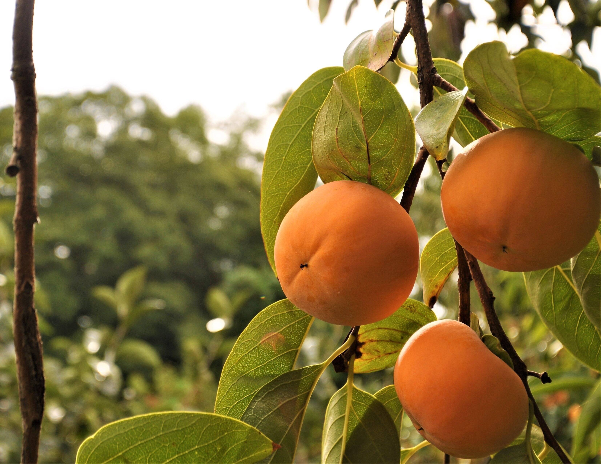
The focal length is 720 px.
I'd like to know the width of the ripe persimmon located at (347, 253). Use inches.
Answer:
Looks like 2.6 inches.
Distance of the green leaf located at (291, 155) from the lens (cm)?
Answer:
The green leaf located at (291, 155) sits about 39.8 centimetres away.
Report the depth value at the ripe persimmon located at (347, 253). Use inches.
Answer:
Roughly 12.5 inches.
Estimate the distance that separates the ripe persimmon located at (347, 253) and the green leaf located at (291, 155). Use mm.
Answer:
I get 99 millimetres.
